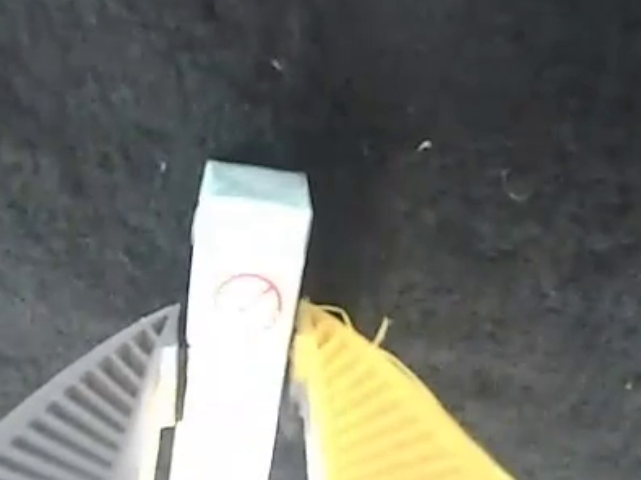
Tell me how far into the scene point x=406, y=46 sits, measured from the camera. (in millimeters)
126

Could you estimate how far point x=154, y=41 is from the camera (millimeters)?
121

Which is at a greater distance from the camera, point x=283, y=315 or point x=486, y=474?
point x=283, y=315

